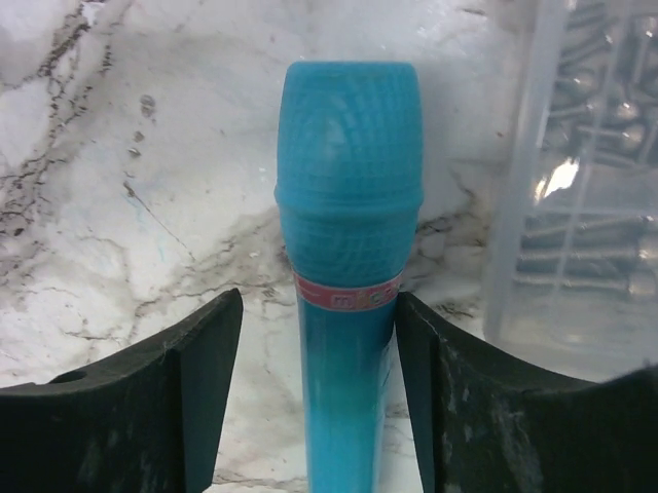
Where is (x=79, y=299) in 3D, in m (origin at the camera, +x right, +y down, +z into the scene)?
(-0.126, 0.025, 0.198)

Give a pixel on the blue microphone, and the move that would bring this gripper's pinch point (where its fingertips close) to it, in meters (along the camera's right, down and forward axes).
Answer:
(349, 175), offset (0.010, -0.039, -0.042)

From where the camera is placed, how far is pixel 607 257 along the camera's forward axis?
139 millimetres

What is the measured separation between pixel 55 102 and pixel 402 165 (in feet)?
0.475

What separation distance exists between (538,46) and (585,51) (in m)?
0.013

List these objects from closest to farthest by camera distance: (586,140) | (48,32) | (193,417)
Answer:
(193,417) < (586,140) < (48,32)

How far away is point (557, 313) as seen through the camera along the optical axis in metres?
0.152

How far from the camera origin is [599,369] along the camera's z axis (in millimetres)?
158

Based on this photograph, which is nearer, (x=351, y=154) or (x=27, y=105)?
(x=351, y=154)

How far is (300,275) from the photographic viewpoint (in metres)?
0.129

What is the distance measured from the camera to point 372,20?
128mm

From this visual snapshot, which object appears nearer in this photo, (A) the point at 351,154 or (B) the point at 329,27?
(A) the point at 351,154

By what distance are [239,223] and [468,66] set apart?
10.2 cm

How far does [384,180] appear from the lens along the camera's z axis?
0.109m

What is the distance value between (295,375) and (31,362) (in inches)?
6.13

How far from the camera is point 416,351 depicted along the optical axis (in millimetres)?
110

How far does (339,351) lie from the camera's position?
0.135 metres

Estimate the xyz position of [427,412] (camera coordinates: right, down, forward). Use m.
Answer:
(0.023, 0.039, 0.097)
